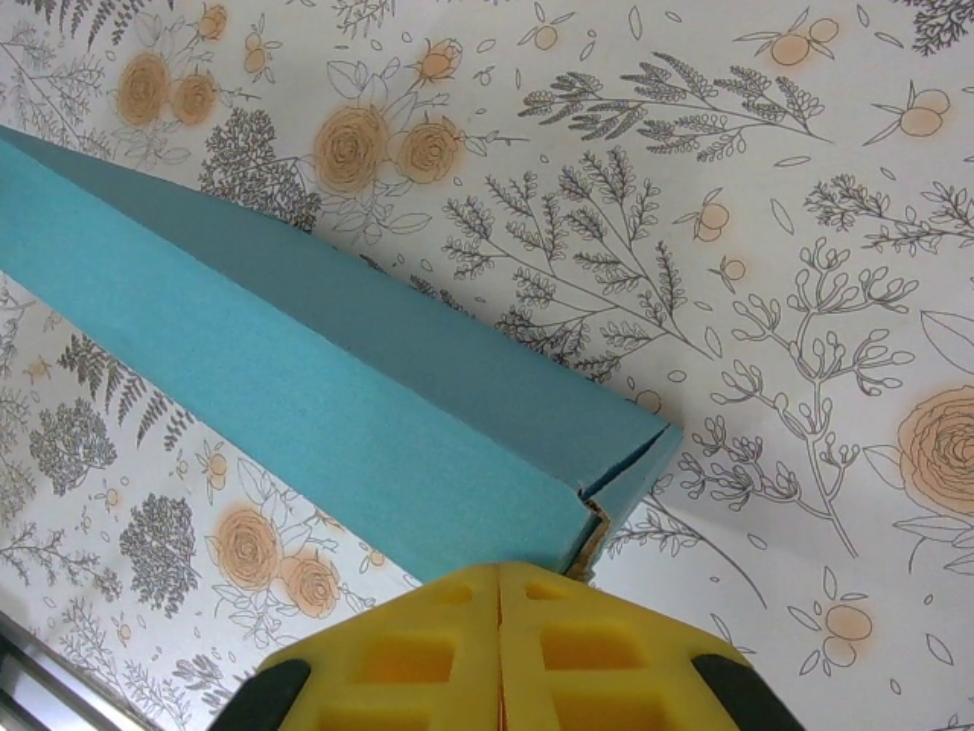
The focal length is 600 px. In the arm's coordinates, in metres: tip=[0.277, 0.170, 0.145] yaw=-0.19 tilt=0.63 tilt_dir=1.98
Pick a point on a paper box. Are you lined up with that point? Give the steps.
Paper box: pixel (461, 450)
Spot straight below the gripper: (636, 484)
Error right in the image ≈ -0.007 m
Error up in the image ≈ 0.022 m
Image right, in the arm's axes = (cos(yaw), sin(yaw)) = (cos(-0.19), sin(-0.19)) = (0.982, -0.189)
Image up, in the arm's axes = (-sin(yaw), cos(yaw)) = (0.189, 0.982)
Move = error right × image right + error up × image up = -0.007 × (0.982, -0.189) + 0.022 × (0.189, 0.982) = (-0.003, 0.023) m
Goal = tip + move = (0.277, 0.170) + (-0.003, 0.023) = (0.274, 0.193) m
Distance to move = √((-0.003)² + 0.023²) = 0.023 m
Lined up (within 0.02 m)? 0.023 ≥ 0.02, so no
